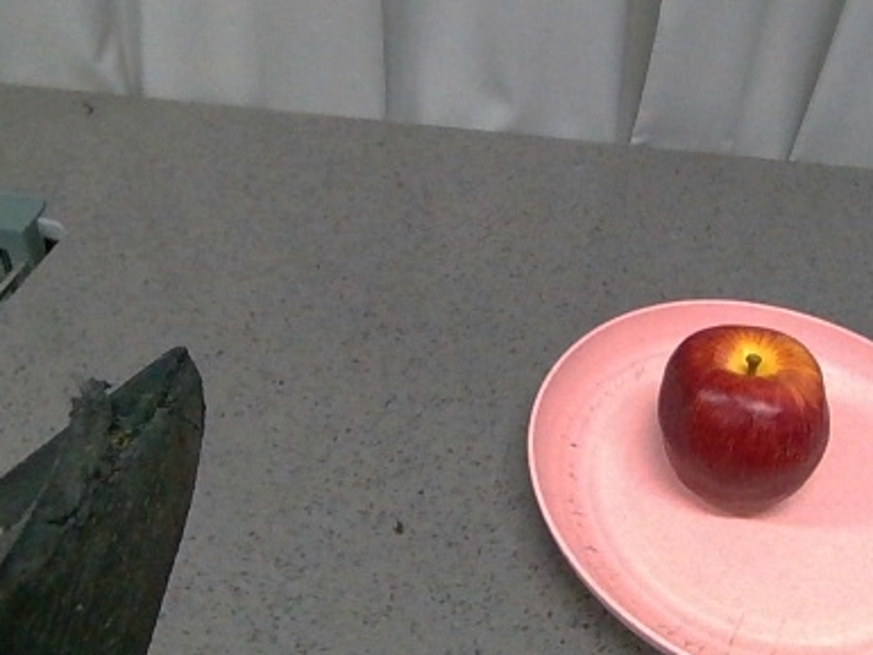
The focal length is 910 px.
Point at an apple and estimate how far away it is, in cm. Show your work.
Position in the image: (742, 390)
Edges: (743, 325), (743, 511)
Size in the image = 511 - 325 = 186 px
Actual size ≈ 8.4 cm
Distance = focal length · actual size / size in the image = 910 · 8.4 / 186 = 41.1 cm
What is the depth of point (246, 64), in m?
0.752
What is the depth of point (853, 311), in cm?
57.1
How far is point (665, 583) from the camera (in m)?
0.392
